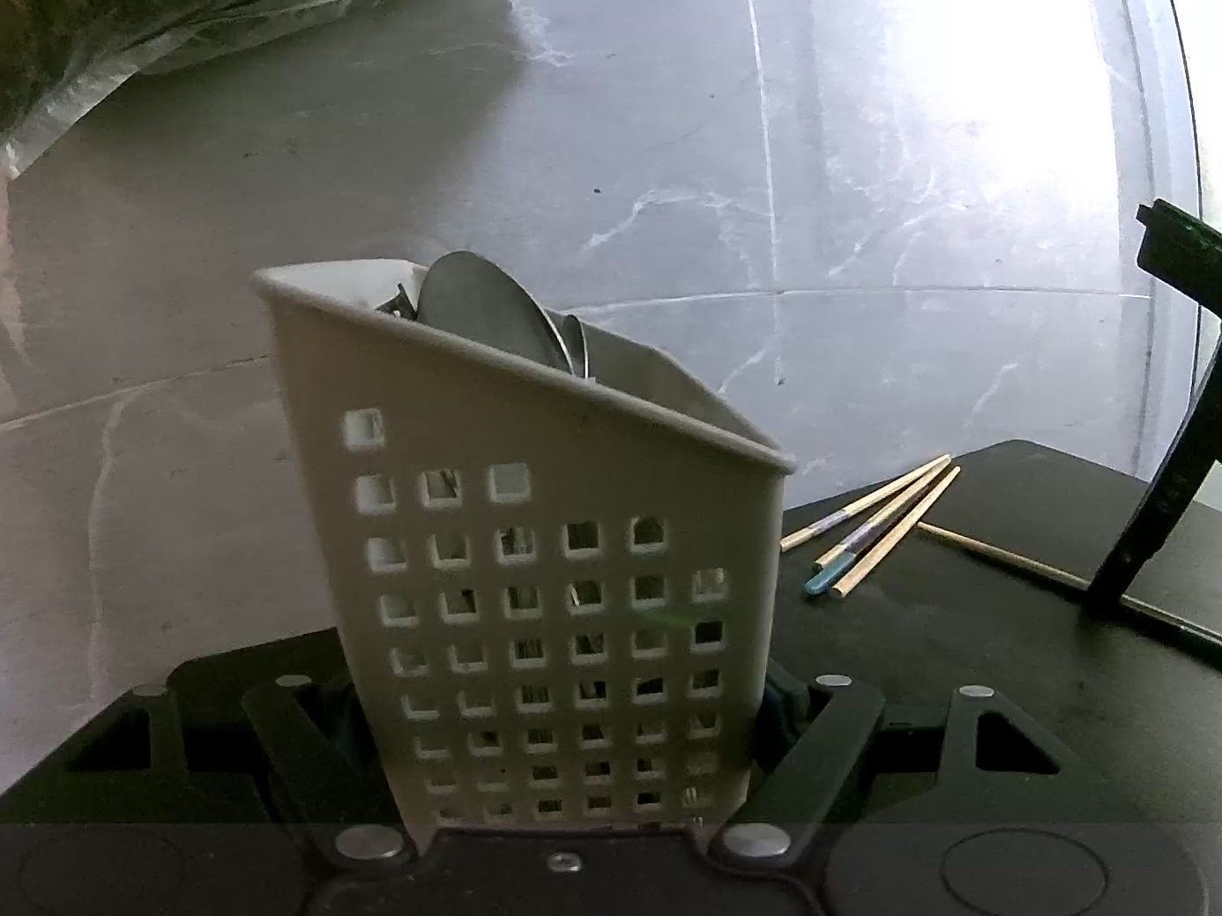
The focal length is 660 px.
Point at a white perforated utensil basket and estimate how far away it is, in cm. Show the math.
Position in the image: (548, 555)
Edge pixels: (320, 543), (777, 543)
Apparent size = 777 − 320 = 457 px
Physical size ≈ 6.3 cm
Distance = focal length × physical size / apparent size = 660 × 6.3 / 457 = 9.1 cm
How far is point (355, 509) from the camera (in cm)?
8.2
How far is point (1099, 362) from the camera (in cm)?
55.8
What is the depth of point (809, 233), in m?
0.362
